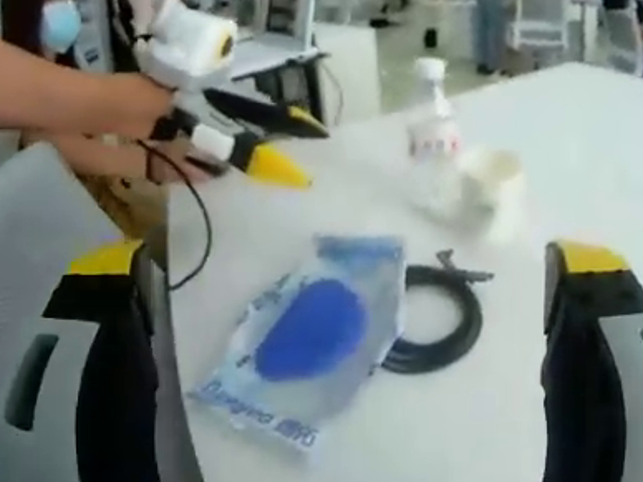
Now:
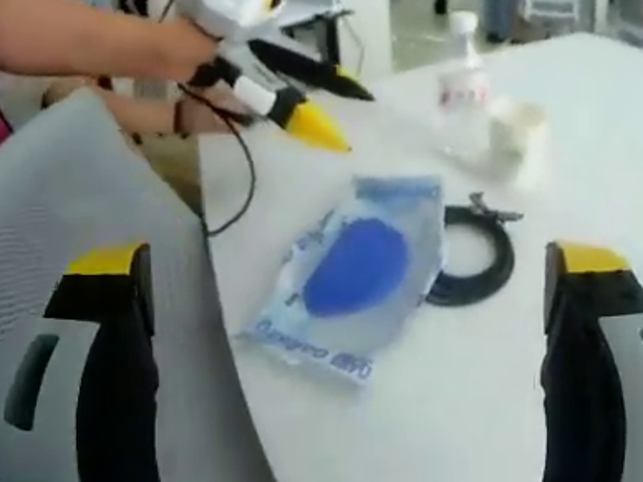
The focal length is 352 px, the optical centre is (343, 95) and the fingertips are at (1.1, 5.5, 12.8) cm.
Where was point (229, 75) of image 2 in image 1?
[187, 125]
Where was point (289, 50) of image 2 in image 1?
[244, 97]
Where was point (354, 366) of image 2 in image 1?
[300, 433]
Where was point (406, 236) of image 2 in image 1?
[364, 299]
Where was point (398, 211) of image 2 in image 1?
[358, 272]
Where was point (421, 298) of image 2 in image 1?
[375, 367]
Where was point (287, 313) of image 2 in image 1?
[237, 375]
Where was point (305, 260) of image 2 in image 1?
[260, 321]
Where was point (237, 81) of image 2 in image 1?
[195, 130]
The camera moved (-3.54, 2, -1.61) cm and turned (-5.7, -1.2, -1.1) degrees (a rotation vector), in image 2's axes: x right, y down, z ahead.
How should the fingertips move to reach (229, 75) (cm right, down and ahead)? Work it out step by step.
In image 1: (187, 125)
Lens distortion: too large to triangulate
Estimated depth ≈ 27.5 cm
Right of the camera ≈ -9.3 cm
Down from the camera ≈ -1.7 cm
Offset = (right, down, depth) − fingertips = (-9.3, -1.7, 27.5) − (1.1, 5.5, 12.8) = (-10.4, -7.2, 14.7) cm
Between the fingers? no
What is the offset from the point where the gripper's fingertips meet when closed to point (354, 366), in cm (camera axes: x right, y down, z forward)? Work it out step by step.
In image 1: (300, 433)
Lens distortion: too large to triangulate
Estimated depth ≈ 17.2 cm
Right of the camera ≈ 0.7 cm
Down from the camera ≈ 16.9 cm
Offset = (right, down, depth) − fingertips = (0.7, 16.9, 17.2) − (1.1, 5.5, 12.8) = (-0.4, 11.4, 4.4) cm
Between the fingers? no
